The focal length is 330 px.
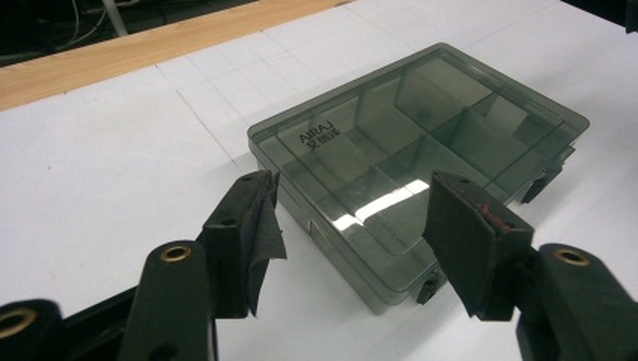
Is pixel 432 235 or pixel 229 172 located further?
pixel 229 172

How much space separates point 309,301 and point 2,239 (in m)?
0.19

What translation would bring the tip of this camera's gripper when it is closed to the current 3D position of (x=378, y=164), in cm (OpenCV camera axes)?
(2.7, -1.7, 8.9)

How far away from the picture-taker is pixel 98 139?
255 millimetres

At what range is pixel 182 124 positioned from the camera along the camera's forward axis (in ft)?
0.89

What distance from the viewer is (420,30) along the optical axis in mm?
390

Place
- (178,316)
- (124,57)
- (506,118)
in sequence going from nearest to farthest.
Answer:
(178,316) → (506,118) → (124,57)

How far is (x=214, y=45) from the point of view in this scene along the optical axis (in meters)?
0.34

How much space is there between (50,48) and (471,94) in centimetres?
175.5

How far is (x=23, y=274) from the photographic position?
188mm

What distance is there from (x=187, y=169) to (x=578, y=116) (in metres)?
0.28

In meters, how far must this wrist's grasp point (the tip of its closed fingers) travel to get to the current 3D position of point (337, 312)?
0.10

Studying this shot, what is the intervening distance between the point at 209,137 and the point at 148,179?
57 millimetres

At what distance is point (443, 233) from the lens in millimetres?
91

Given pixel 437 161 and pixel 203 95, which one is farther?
pixel 203 95

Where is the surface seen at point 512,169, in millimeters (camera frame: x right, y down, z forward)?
(116, -7, 195)

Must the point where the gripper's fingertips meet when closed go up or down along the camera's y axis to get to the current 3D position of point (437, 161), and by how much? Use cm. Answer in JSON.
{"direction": "up", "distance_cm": 2.0}

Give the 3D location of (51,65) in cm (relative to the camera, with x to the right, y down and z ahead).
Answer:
(-27.9, -12.0, 33.7)

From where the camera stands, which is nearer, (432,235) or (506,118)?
(432,235)

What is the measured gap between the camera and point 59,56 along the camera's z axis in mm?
348

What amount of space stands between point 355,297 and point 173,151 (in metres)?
0.17

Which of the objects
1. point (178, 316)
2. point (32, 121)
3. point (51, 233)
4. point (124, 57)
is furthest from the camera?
point (124, 57)

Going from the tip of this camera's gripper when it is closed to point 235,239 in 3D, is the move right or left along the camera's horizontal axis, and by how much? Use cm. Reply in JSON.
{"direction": "left", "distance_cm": 2.8}

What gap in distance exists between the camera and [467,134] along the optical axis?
233 millimetres

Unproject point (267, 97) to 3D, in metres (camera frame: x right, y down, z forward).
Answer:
(-0.048, -0.077, 0.299)

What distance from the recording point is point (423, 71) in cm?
27.1

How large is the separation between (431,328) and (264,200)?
145mm
